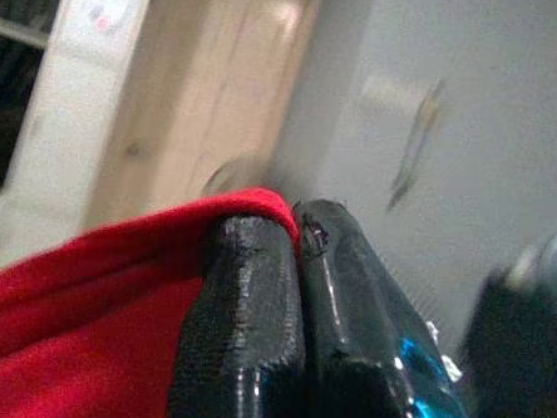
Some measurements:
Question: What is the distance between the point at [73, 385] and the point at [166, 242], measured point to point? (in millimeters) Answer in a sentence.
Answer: The distance from the point at [73, 385] to the point at [166, 242] is 32mm.

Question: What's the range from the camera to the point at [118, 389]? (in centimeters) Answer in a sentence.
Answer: Relative to the camera, the point at [118, 389] sits at a depth of 9.4cm.

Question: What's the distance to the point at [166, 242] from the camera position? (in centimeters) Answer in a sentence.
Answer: The camera sees the point at [166, 242] at a depth of 9.1cm.

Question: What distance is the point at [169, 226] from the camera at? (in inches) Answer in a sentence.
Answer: The z-distance from the camera to the point at [169, 226] is 3.5in.

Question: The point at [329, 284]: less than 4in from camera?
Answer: Yes

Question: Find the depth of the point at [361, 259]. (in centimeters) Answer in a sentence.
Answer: The z-distance from the camera to the point at [361, 259] is 7.5cm.

